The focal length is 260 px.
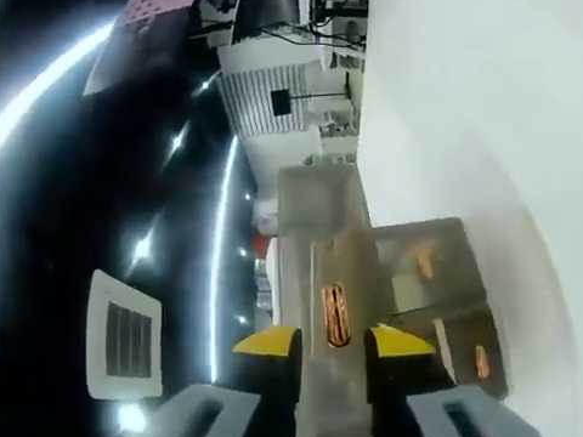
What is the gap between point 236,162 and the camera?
5520mm

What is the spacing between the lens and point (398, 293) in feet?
0.750

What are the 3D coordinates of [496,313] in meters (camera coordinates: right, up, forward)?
(0.211, -0.107, 0.193)

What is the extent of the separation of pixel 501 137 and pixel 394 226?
0.500ft

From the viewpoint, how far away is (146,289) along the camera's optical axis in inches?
94.65

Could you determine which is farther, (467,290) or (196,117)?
(196,117)

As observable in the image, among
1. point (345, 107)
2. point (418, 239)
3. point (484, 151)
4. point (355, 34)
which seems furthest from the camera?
point (345, 107)

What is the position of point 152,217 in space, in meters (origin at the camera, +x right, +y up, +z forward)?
(-1.658, -0.010, 2.718)

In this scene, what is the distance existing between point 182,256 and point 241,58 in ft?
11.978

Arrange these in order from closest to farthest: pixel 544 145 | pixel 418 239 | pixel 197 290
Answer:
1. pixel 544 145
2. pixel 418 239
3. pixel 197 290

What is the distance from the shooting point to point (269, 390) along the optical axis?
6.5cm

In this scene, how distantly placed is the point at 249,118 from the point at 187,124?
1.805 metres

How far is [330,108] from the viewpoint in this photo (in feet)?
14.699

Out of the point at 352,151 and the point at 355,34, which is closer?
the point at 355,34

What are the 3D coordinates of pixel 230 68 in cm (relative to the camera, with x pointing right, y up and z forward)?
(-130.8, 287.3, 429.9)

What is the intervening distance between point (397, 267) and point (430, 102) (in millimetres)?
241

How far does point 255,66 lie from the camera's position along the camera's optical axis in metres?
4.268

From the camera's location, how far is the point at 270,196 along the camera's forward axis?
6613 mm

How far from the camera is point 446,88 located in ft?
0.807

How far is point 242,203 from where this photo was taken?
5.749 meters

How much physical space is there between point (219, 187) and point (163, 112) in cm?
191.2

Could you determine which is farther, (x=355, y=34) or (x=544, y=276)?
(x=355, y=34)

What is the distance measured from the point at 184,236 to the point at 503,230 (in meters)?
3.620
